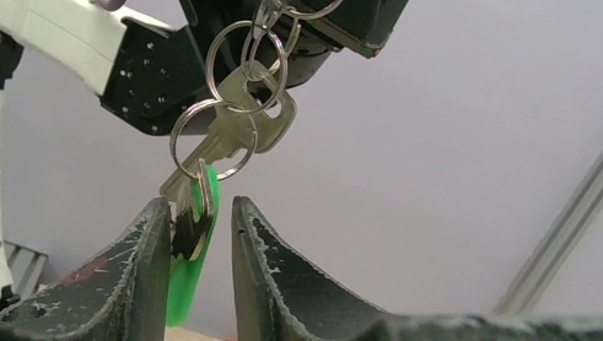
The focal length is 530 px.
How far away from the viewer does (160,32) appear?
29.2 centimetres

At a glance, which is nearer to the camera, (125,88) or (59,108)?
(125,88)

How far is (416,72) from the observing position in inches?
30.19

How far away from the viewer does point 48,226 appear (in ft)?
2.433

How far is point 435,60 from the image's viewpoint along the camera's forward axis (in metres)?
0.765

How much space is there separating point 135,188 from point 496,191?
54.6 centimetres

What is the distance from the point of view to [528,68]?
0.799m

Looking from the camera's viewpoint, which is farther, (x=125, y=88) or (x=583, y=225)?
(x=583, y=225)

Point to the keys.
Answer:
[233,133]

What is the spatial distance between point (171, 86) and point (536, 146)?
700mm

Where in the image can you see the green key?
(190, 286)

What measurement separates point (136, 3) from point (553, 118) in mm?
620

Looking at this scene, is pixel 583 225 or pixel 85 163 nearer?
pixel 85 163

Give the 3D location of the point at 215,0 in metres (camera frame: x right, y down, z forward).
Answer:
(-0.049, -0.096, 0.292)

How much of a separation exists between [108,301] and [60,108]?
683mm

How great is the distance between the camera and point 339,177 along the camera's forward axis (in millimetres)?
803

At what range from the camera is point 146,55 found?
294mm

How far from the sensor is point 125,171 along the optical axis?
2.407 feet

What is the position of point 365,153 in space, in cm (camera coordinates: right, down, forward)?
(8.9, -2.5, 79.8)
